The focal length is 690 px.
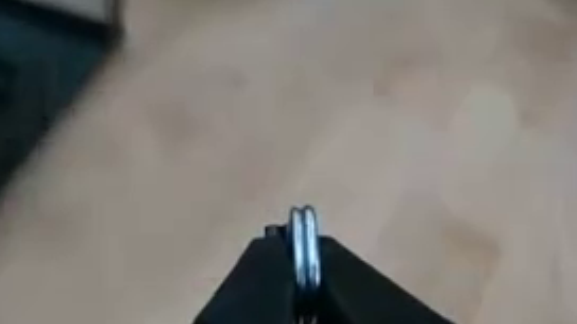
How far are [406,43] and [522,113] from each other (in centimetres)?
7.6

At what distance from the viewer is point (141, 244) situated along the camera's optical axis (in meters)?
0.261

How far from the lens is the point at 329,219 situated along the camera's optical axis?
29.3cm

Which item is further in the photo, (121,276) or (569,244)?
(569,244)

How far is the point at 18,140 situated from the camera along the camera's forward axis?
258 mm

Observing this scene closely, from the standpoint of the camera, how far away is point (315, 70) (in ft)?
1.204

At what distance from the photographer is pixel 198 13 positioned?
0.383 meters

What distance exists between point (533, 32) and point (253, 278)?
0.402 metres

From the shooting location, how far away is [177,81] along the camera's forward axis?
337 mm

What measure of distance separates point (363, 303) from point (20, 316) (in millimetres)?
182

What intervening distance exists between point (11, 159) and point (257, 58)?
0.149 metres

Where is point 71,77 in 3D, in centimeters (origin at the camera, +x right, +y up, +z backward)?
(-10.2, 4.0, -31.4)

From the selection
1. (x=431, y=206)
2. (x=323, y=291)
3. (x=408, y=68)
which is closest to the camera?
(x=323, y=291)

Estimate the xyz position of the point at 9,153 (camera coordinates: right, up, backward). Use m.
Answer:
(-0.108, 0.003, -0.256)

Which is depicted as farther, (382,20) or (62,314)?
(382,20)

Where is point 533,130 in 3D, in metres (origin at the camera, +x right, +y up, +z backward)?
(0.127, 0.017, -0.370)

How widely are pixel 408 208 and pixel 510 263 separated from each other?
4.7 centimetres

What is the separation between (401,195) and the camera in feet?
1.024

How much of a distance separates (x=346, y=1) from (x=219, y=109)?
0.141m

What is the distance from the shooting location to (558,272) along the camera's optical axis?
11.81 inches

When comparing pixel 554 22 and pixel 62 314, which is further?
pixel 554 22

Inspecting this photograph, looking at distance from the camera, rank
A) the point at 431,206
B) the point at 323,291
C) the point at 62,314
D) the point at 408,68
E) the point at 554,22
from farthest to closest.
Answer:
the point at 554,22, the point at 408,68, the point at 431,206, the point at 62,314, the point at 323,291

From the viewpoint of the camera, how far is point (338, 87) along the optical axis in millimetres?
360
